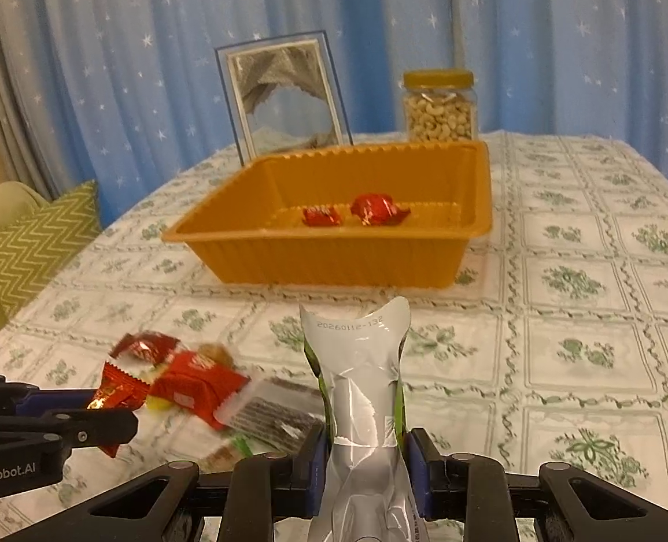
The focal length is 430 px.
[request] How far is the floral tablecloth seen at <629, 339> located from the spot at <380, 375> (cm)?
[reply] Approx. 21.6 cm
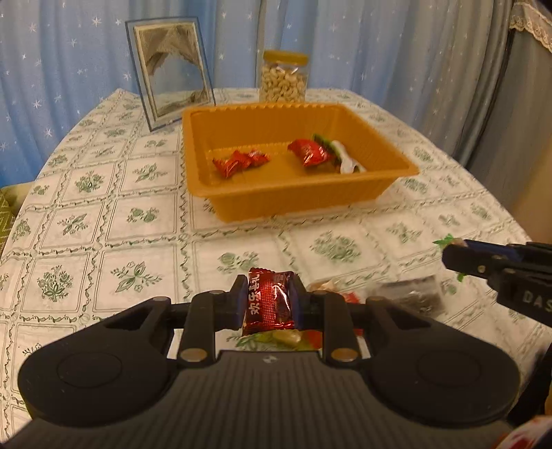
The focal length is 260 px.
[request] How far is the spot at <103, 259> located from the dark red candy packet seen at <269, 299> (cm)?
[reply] Approx. 19.2 cm
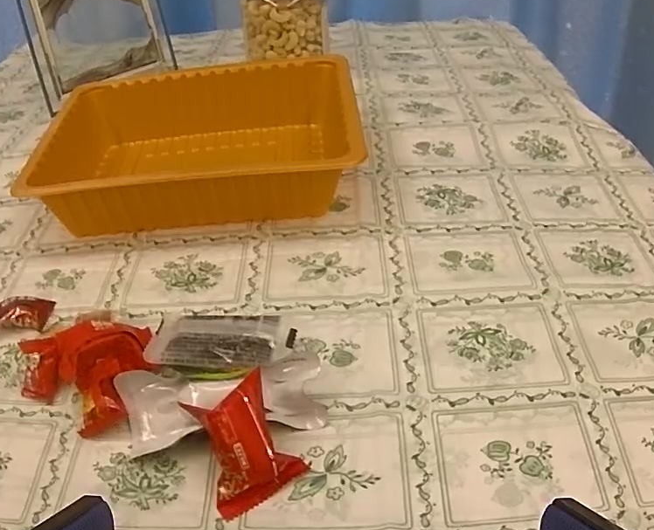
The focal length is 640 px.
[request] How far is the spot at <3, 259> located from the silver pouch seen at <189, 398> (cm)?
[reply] Approx. 26.5 cm
